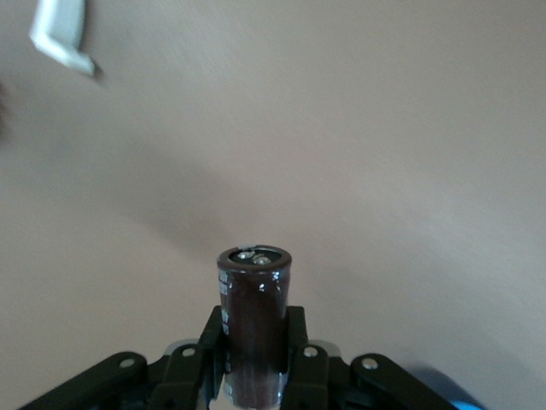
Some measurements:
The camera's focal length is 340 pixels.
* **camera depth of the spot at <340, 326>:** 10.3 inches
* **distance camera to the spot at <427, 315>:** 10.1 inches
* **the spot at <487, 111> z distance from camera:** 9.1 inches
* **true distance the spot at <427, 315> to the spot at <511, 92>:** 6.7 inches
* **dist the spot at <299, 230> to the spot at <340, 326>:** 3.3 inches
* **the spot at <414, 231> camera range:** 9.7 inches
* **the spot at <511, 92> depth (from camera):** 9.0 inches
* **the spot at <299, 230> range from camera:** 9.9 inches
